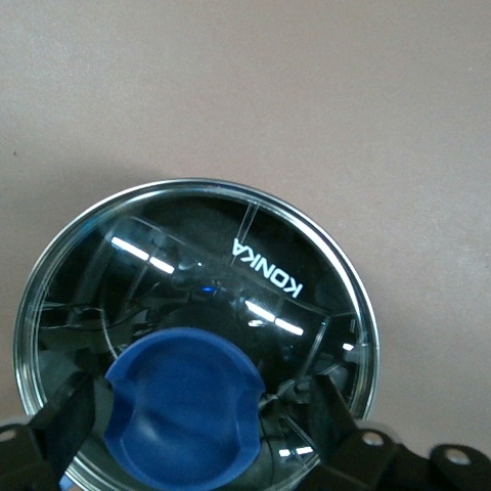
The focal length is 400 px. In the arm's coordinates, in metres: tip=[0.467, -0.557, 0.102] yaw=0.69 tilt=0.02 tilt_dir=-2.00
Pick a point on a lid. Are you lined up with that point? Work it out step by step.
Lid: at (214, 258)
Spot straight below the gripper: (202, 399)
Gap right in the picture ≈ 0.005 m
Gap up in the picture ≈ 0.056 m
Picture right, in the arm's axes = (cos(yaw), sin(yaw)) = (cos(0.69), sin(0.69)) = (0.771, 0.637)
Picture up, in the arm's axes = (-sin(yaw), cos(yaw)) = (-0.637, 0.771)
Move = gap right * picture right + gap up * picture up = 0.005 * (0.771, 0.637) + 0.056 * (-0.637, 0.771) = (-0.032, 0.046) m
Target = tip + move = (0.467, -0.557) + (-0.032, 0.046) = (0.435, -0.511) m
Distance to move = sqrt((-0.032)^2 + 0.046^2) = 0.056 m
Lined up (within 0.02 m)? 0.056 >= 0.02, so no
